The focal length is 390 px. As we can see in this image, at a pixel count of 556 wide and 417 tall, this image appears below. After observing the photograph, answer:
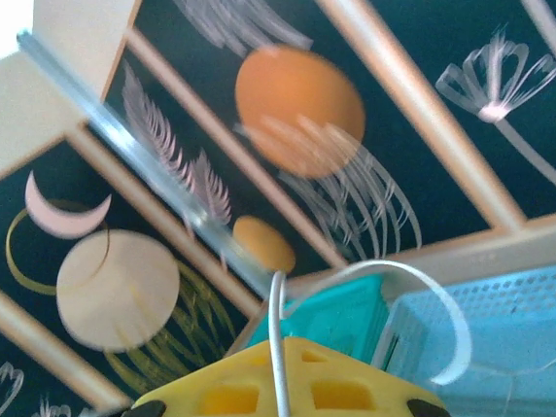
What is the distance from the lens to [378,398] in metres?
0.064

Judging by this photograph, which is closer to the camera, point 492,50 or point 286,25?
point 492,50

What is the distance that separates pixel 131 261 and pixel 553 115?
79.3 centimetres

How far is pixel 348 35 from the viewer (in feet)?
1.600

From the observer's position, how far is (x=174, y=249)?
91.1 centimetres

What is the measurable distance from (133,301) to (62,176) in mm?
311

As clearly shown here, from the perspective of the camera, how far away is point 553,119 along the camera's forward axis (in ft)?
1.403

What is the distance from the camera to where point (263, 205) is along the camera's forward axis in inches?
32.21

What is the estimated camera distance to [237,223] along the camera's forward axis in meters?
0.916

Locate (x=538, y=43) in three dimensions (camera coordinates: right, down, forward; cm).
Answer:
(26.4, -16.7, 39.1)

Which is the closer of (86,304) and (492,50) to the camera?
(492,50)

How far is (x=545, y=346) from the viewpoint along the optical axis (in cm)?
48.4

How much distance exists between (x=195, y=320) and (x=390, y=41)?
709mm

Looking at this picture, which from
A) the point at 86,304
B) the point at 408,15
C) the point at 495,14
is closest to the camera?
the point at 495,14

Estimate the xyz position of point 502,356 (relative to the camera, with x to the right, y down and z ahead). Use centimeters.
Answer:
(30.6, 20.2, 51.7)

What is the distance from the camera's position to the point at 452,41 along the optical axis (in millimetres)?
431

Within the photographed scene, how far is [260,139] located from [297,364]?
2.092 feet
